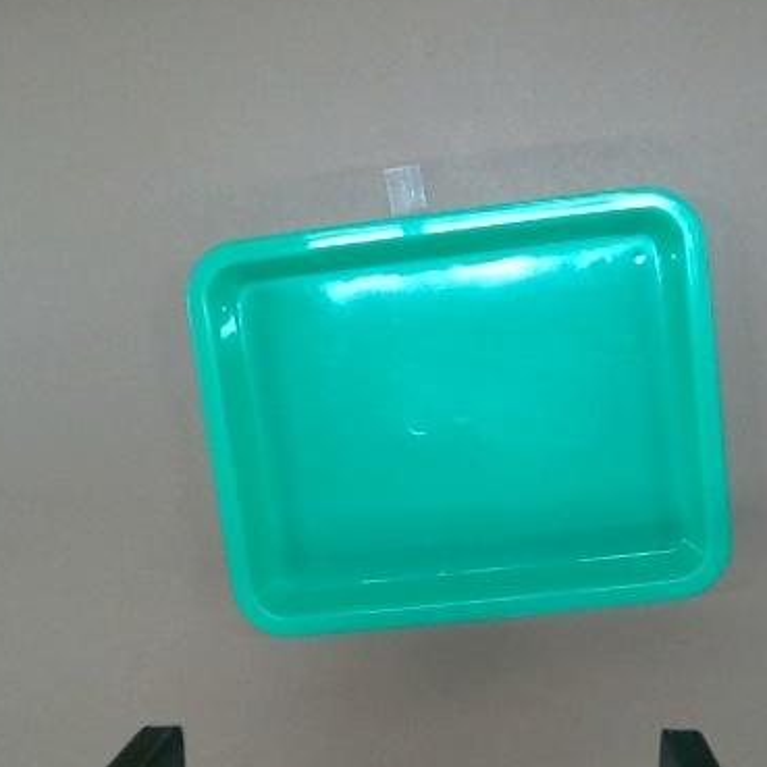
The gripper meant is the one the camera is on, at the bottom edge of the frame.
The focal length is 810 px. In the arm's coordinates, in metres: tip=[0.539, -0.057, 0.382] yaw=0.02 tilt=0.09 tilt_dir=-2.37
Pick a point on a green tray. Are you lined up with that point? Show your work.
Green tray: at (462, 404)
Going straight down, the gripper lands at: (497, 451)
Offset right in the image ≈ -0.023 m
Offset up in the image ≈ 0.032 m
Image right, in the arm's axes = (cos(yaw), sin(yaw)) = (cos(0.02), sin(0.02)) = (1.000, 0.020)
Image up, in the arm's axes = (-sin(yaw), cos(yaw)) = (-0.020, 1.000)
Move = offset right × image right + offset up × image up = -0.023 × (1.000, 0.020) + 0.032 × (-0.020, 1.000) = (-0.024, 0.032) m
Goal = tip + move = (0.539, -0.057) + (-0.024, 0.032) = (0.515, -0.025) m
Distance to move = √((-0.024)² + 0.032²) = 0.040 m
Lined up (within 0.02 m)? 0.040 ≥ 0.02, so no
